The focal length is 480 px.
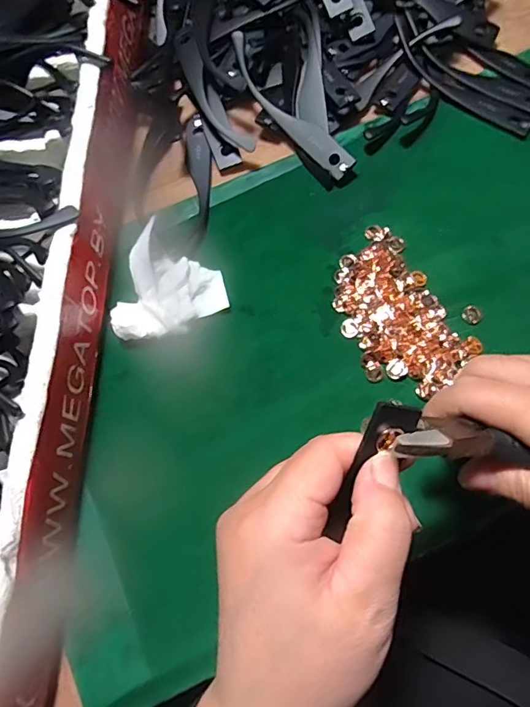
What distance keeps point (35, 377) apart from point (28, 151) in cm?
18.6

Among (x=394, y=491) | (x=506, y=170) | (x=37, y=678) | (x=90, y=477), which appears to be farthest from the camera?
(x=506, y=170)

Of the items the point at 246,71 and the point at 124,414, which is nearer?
the point at 124,414

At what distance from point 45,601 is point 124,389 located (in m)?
0.129

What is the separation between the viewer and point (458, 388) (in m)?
0.211

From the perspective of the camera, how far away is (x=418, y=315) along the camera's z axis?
0.318m

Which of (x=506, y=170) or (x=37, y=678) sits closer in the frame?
(x=37, y=678)

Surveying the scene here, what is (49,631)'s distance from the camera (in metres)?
0.263

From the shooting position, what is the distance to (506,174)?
35.4cm

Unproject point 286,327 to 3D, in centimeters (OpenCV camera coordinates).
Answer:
(1.5, -1.8, 32.7)

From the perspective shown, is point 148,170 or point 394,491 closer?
point 394,491

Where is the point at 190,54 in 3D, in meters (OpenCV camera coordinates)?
(-0.060, -0.239, 0.380)

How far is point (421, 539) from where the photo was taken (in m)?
0.381

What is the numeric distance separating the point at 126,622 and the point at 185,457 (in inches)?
3.85

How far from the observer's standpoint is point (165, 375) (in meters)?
0.319

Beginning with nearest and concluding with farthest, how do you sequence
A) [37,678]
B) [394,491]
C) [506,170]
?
[394,491], [37,678], [506,170]

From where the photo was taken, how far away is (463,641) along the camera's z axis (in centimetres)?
34.0

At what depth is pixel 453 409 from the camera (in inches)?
8.21

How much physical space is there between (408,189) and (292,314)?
0.133 metres

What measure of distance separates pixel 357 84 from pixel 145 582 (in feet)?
1.320

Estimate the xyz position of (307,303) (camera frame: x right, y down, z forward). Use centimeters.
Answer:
(2.9, -3.5, 33.1)

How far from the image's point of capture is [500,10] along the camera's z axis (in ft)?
1.350

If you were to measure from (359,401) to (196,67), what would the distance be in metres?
0.288
